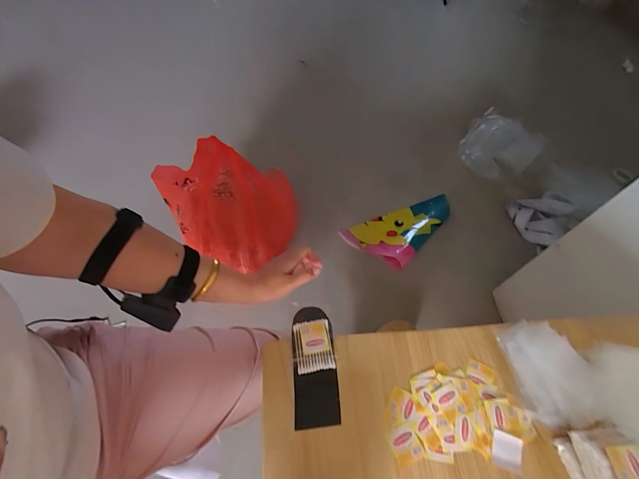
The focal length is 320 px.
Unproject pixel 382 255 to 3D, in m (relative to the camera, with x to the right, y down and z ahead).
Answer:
(0.231, 0.059, 1.181)

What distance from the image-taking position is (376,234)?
1.23 metres

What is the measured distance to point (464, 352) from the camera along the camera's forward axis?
500mm

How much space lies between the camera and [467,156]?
142.2 cm

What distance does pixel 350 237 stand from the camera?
121.1 cm

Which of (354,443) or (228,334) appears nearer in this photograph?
(354,443)

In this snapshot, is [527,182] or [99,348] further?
[527,182]

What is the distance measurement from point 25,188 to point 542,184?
68.38 inches

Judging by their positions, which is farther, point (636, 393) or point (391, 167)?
point (391, 167)

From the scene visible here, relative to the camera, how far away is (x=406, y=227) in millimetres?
1259

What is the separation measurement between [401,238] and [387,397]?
0.83 meters

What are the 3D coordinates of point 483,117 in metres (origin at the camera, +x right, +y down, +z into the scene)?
(0.716, -0.533, 1.411)

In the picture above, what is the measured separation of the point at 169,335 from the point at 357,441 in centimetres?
30.8

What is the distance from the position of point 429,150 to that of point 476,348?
1359 mm

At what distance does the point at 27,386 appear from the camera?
194 mm

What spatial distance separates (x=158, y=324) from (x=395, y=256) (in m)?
0.91

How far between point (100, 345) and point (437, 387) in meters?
0.47

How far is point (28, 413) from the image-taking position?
0.20m

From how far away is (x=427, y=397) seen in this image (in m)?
0.46

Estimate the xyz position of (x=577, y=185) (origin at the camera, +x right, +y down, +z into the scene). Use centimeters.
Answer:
(107.8, -22.8, 135.2)

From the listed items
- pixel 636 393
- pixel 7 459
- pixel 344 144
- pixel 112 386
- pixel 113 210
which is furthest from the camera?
pixel 344 144

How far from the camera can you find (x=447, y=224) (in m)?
1.26

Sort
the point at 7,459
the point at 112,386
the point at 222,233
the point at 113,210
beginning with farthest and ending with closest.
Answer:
the point at 222,233
the point at 112,386
the point at 113,210
the point at 7,459
